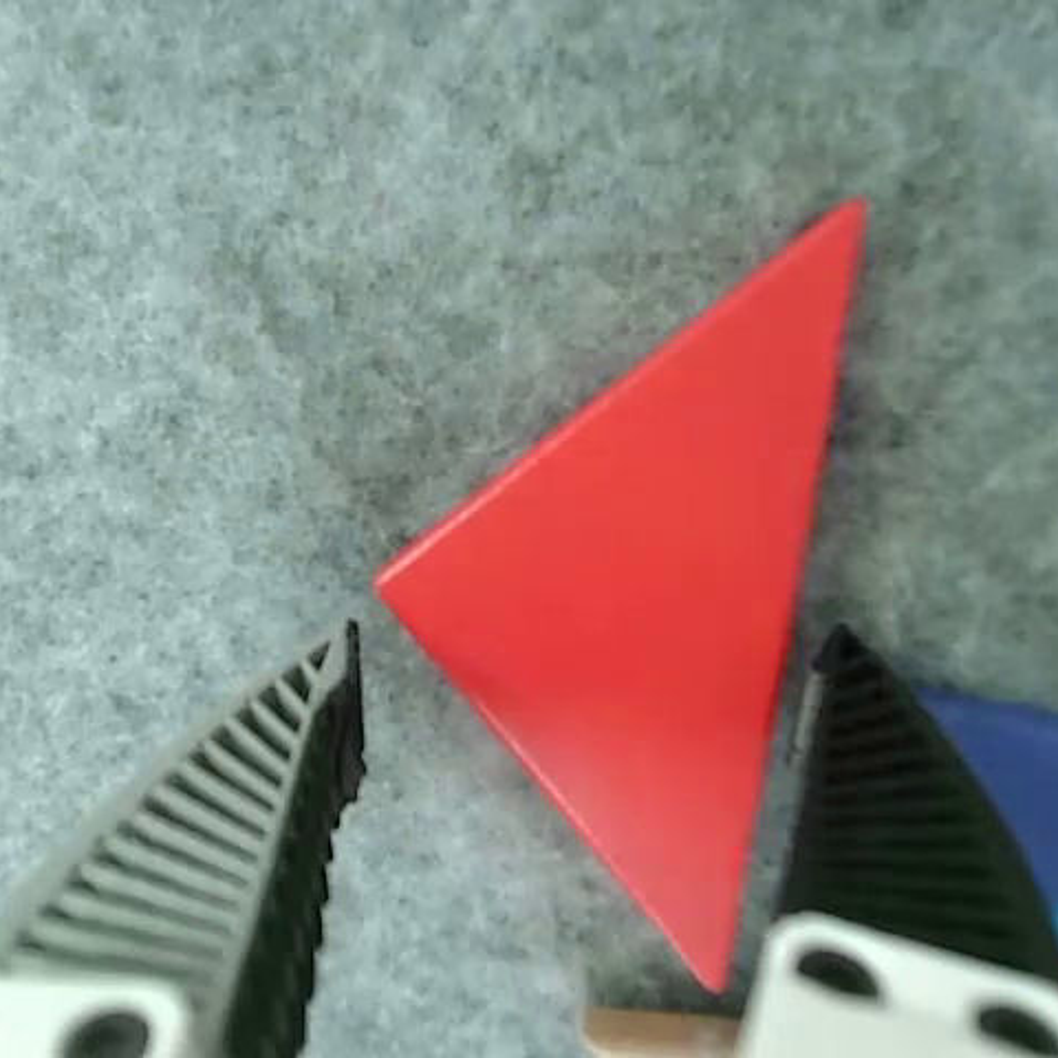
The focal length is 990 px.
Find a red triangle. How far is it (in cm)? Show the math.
Location: (605, 596)
Endpoints: (434, 528), (794, 595)
Span in the image = sqrt((794 - 434)^2 + (595 - 528)^2) = 366 px
Real span: about 4.1 cm
Depth = focal length * real span / span in the image = 990 * 4.1 / 366 = 11.1 cm
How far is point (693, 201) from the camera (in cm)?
11.3
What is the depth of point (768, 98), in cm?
11.0
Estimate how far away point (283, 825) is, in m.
0.092
